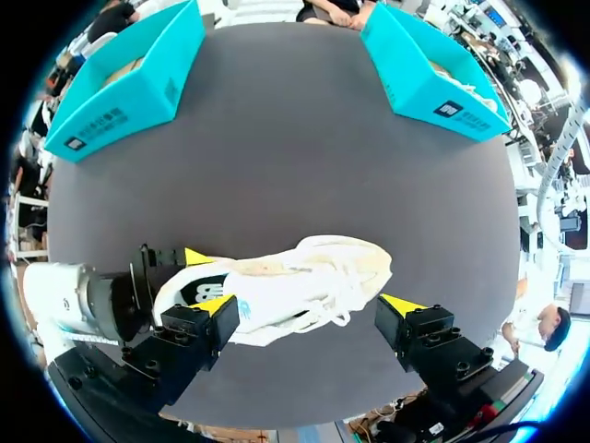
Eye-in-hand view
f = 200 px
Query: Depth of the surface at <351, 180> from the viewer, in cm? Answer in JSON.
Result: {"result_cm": 28.8}
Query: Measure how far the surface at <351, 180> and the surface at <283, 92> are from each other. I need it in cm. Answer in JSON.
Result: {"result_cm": 19.4}
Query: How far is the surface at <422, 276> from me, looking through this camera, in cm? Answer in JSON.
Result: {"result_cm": 30.5}
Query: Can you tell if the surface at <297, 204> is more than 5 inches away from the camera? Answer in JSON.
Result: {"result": true}
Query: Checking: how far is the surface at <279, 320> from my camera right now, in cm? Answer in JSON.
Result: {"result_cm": 17.6}
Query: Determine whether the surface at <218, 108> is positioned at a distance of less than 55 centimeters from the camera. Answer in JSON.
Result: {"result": true}
